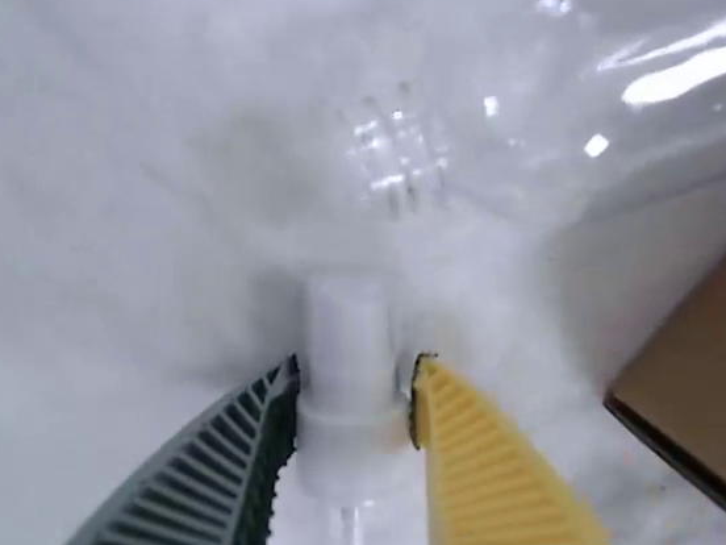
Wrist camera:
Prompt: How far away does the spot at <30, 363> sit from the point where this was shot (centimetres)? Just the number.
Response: 11.9

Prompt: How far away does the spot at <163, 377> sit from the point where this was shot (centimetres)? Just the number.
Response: 12.4

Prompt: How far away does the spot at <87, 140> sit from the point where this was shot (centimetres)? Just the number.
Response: 11.5

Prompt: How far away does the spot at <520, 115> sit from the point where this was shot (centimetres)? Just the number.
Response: 12.9

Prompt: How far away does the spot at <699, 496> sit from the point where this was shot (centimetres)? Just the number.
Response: 15.7

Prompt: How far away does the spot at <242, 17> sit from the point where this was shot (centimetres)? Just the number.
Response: 11.6

